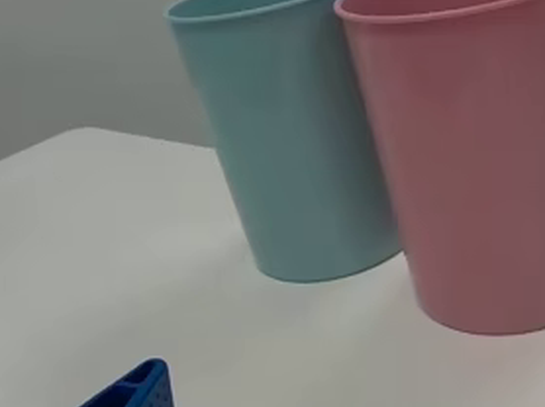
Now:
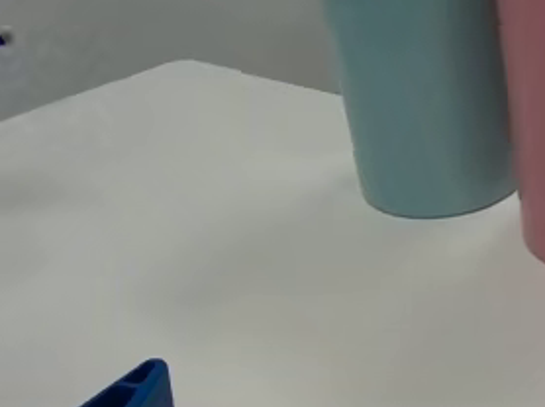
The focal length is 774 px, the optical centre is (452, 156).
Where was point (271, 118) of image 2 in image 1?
[168, 183]
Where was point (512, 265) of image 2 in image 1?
[403, 325]
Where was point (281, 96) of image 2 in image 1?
[180, 158]
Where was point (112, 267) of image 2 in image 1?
out of view
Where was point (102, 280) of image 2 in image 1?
out of view
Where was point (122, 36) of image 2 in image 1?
[28, 100]
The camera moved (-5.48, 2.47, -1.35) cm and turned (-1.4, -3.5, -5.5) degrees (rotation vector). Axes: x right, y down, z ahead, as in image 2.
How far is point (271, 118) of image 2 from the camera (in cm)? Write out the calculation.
In image 1: (168, 183)
Lens distortion: small
Corrected for the turn = (168, 183) rotated by (1.4, 3.5, 5.5) degrees = (220, 139)
Disparity in x = 220 - 271 = -51 px
Pixels from centre = 220 - 452 = -232 px
Depth = (focal length × move right - pixels from centre × move ahead) / disparity = (774 × (-5.48) - (-232) × (-1.35)) / (-51) = (-4241.52 - 313.2) / (-51) = -4554.72 / (-51) = 89.3 cm
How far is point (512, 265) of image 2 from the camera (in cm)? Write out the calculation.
In image 1: (403, 325)
Lens distortion: small
Corrected for the turn = (403, 325) rotated by (1.4, 3.5, 5.5) degrees = (435, 302)
Disparity in x = 435 - 512 = -77 px
Pixels from centre = 435 - 452 = -17 px
Depth = (focal length × move right - pixels from centre × move ahead) / disparity = (774 × (-5.48) - (-17) × (-1.35)) / (-77) = (-4241.52 - 22.95) / (-77) = -4264.47 / (-77) = 55.4 cm
